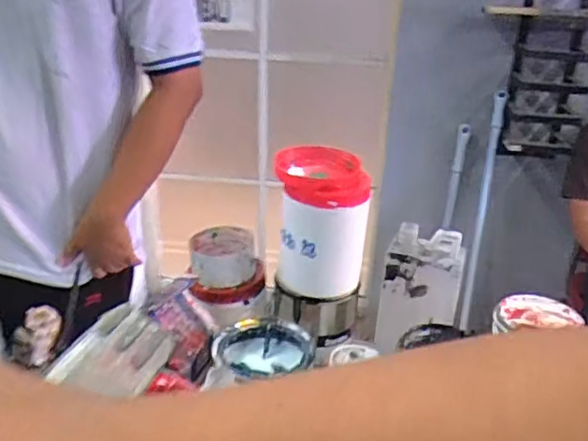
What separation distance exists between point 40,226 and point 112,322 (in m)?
0.844

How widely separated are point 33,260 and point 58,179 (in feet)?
0.531

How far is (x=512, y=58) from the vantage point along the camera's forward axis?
1719 mm

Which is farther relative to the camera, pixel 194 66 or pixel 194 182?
pixel 194 182

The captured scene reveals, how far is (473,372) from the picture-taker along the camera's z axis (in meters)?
0.214

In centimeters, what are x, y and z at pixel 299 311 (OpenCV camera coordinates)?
(0.7, 11.3, 74.4)

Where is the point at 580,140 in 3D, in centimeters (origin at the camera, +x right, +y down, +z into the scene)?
(86.0, -23.9, 179.1)

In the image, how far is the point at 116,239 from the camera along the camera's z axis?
1057 millimetres

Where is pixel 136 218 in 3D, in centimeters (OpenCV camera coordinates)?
(-59.2, -0.9, 225.6)

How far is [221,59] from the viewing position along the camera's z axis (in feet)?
6.729

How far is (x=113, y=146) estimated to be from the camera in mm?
1054

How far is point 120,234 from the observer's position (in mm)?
1057

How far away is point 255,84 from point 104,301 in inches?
47.15

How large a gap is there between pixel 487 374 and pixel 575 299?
1.716 m

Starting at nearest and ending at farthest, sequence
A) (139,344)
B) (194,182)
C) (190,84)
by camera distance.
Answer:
(139,344) < (190,84) < (194,182)

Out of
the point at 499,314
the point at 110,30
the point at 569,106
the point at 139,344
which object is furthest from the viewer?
the point at 569,106

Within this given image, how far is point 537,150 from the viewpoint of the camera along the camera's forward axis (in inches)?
72.07

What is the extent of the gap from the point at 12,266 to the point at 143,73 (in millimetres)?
426

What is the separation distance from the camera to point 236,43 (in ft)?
6.714

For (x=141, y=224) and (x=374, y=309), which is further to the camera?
(x=141, y=224)

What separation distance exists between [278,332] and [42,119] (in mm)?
568

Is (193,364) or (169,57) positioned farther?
(169,57)

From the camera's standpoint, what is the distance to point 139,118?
1091mm
